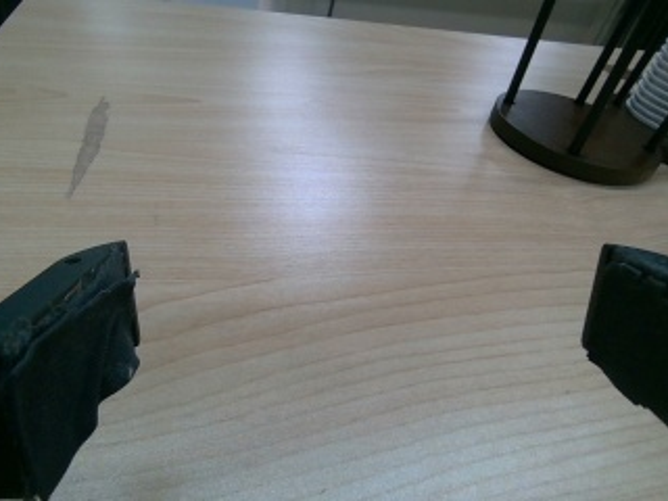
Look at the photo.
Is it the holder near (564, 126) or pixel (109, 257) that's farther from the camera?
Of the pair the holder near (564, 126) and pixel (109, 257), the one farther out is the holder near (564, 126).
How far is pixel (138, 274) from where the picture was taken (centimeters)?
Relative to the camera, pixel (138, 274) sits at a depth of 15.9 cm.
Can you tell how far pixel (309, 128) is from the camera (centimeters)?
Looking through the camera, pixel (309, 128) is about 26.4 cm away.
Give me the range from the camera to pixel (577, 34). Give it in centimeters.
The z-distance from the camera to pixel (577, 34) is 170.3 cm.
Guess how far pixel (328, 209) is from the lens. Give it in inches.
Pixel (328, 209) lies at roughly 8.2 in from the camera.
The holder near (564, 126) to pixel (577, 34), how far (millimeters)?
The distance from the holder near (564, 126) to pixel (577, 34) is 1742 mm.
